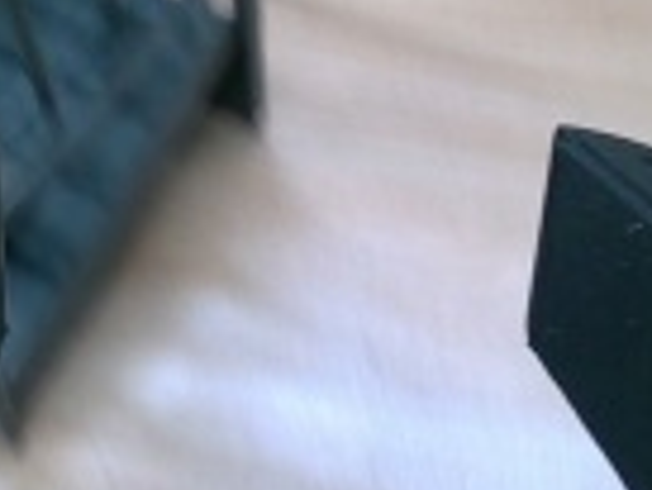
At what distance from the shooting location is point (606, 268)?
9.5cm

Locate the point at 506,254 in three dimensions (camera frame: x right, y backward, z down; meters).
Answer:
(0.037, -0.224, 0.002)

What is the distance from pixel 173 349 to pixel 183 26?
0.07 m

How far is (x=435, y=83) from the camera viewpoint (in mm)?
249

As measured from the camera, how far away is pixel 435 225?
0.746 ft

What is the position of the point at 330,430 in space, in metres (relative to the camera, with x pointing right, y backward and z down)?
(0.000, -0.202, 0.035)

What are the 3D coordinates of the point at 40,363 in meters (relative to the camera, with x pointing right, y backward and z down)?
(-0.058, -0.205, 0.024)

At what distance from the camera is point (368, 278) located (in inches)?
8.67

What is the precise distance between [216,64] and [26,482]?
102mm

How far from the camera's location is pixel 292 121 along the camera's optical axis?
0.798ft

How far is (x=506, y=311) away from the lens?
216 millimetres

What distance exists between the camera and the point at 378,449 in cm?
20.0

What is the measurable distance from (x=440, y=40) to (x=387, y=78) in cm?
1.8

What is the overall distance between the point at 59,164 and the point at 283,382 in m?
0.06

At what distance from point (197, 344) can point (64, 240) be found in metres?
0.03

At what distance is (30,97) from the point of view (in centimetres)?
23.4

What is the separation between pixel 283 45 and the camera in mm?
257
